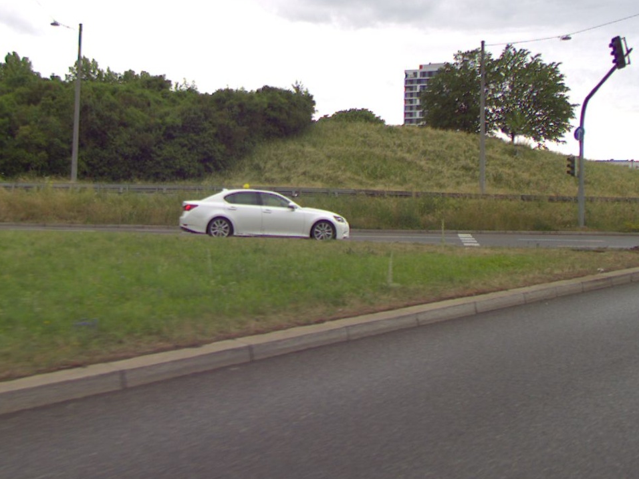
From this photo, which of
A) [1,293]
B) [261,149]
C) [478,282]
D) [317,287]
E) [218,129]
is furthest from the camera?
[261,149]

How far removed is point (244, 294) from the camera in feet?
26.8

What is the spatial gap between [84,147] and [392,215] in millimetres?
24244

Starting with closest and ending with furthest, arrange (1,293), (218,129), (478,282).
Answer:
(1,293), (478,282), (218,129)

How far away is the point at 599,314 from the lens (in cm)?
916

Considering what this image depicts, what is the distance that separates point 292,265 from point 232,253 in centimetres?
148

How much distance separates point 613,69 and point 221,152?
2733cm

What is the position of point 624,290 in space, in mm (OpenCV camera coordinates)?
(4677, 736, 11456)

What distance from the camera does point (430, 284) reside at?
9933 mm

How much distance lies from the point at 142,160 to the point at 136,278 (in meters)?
37.5

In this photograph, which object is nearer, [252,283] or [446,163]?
[252,283]

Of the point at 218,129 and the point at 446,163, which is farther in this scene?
the point at 446,163

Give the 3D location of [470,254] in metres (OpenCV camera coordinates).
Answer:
(3.03, 0.29, 14.54)

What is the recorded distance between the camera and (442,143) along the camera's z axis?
57.9 metres

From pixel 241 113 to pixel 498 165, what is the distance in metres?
20.1

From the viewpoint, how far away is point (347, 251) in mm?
13611

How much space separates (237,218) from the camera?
17969 millimetres

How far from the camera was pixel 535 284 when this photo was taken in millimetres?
10659

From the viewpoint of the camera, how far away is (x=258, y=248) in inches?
515

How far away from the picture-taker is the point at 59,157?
42383mm

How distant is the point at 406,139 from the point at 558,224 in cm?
2848

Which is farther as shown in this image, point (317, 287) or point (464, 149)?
point (464, 149)

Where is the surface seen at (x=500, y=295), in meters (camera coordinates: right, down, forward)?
(2.36, 0.71, 9.51)
